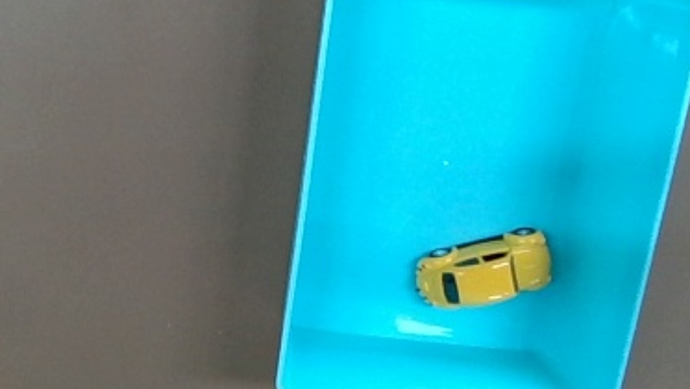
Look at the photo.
The overall length of the yellow car works out to 4.1 in.
The physical width of the yellow car comes out to 1.9 in.
The yellow car at (x=481, y=273) lies at a distance from the turquoise bin at (x=505, y=87) of about 5.7 in.
